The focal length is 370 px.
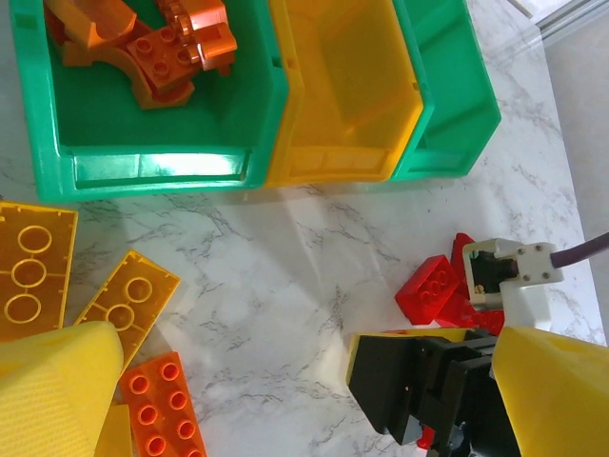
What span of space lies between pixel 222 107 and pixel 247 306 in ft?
0.443

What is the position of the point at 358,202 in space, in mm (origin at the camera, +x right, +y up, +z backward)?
(48, 22, -327)

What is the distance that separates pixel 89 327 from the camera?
0.085 m

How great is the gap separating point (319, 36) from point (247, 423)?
32.1 centimetres

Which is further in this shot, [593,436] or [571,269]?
[571,269]

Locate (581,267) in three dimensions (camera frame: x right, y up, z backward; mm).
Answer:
(431, -62, -570)

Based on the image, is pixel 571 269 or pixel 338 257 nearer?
pixel 338 257

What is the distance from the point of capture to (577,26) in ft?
2.310

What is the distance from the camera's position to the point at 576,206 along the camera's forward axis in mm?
615

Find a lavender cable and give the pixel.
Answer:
[582,249]

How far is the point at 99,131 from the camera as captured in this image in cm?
21.7

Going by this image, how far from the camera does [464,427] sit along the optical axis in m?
0.191

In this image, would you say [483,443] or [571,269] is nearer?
[483,443]

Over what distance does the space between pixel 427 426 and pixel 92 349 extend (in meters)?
0.178

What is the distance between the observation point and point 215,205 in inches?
9.88

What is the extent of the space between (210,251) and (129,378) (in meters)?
0.086

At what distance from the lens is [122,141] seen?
0.735 feet

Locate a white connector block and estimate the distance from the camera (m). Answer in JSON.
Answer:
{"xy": [514, 271], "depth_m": 0.197}

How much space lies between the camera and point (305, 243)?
0.286 meters
